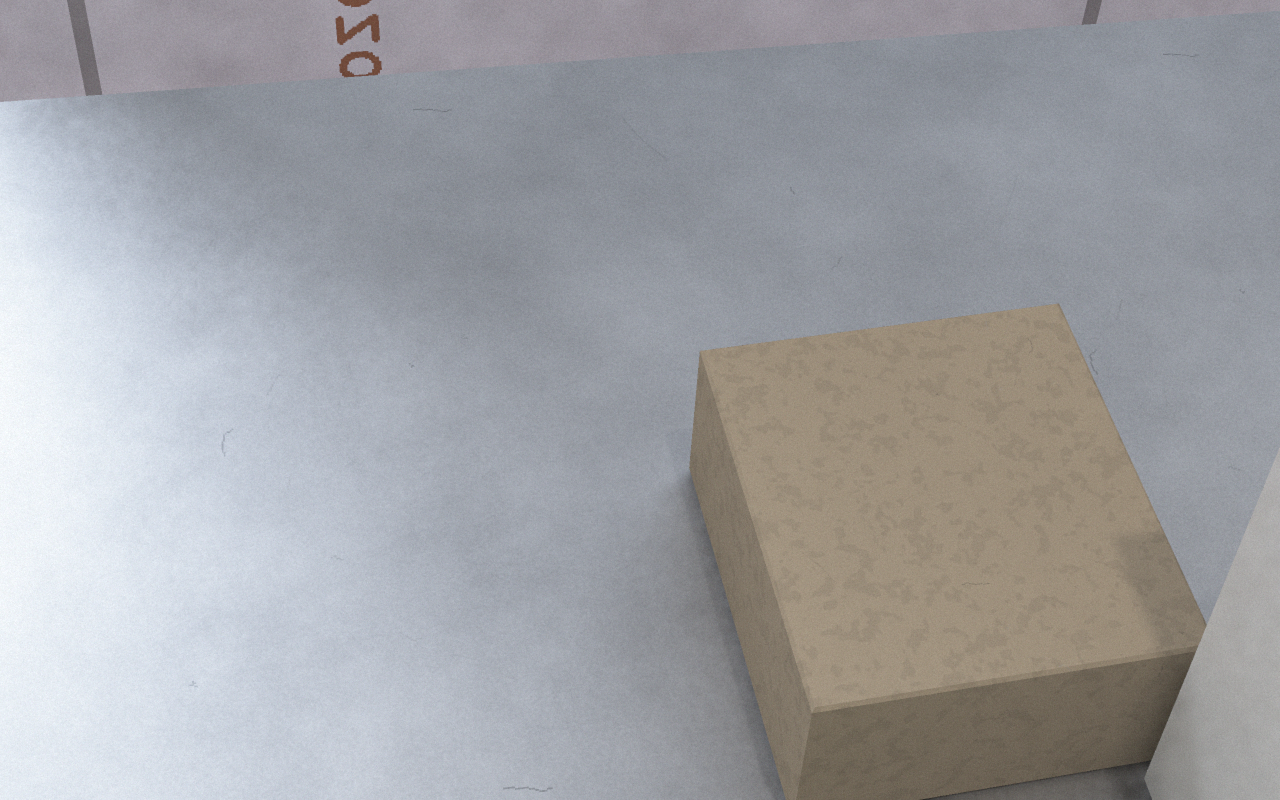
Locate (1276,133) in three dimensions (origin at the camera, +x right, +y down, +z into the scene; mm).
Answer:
(177, -74, 608)

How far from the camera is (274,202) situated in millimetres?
574

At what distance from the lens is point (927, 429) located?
475 mm

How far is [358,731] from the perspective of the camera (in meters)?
0.470

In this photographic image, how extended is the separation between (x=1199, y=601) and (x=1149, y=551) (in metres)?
0.053

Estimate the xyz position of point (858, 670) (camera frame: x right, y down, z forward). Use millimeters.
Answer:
(43, 54, 433)

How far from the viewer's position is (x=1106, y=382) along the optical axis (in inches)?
21.43

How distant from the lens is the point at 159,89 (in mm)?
739

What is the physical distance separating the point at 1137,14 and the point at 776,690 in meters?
0.409

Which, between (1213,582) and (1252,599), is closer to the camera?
(1252,599)

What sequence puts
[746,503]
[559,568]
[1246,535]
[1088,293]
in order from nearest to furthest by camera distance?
[1246,535] < [746,503] < [559,568] < [1088,293]

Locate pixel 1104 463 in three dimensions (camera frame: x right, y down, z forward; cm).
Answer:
(10.0, 1.4, 47.1)

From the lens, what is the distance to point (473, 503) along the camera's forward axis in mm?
511

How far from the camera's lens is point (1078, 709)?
448 mm

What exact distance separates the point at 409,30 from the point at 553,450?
26.0cm

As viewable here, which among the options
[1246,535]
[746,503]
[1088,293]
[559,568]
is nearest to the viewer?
[1246,535]

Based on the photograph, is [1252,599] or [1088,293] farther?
[1088,293]

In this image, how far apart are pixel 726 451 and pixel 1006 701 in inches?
3.21

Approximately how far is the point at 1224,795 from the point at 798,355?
13.2 centimetres

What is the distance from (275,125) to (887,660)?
0.251 m

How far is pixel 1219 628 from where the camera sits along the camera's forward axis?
421 mm

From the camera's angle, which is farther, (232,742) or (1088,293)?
(1088,293)

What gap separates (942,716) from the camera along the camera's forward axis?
0.439 metres
